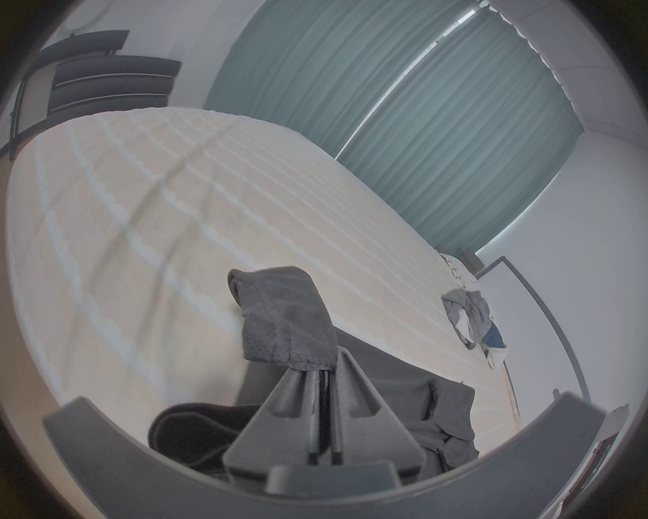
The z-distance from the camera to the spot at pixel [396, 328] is 29.3 cm.
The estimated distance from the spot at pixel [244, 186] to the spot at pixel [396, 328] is 37.9 cm.
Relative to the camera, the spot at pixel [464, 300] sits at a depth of 54.5 cm.
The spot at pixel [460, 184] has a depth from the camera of 122.4 cm.
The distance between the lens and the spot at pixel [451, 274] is 107.8 cm.
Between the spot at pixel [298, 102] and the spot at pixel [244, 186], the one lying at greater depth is the spot at pixel [298, 102].
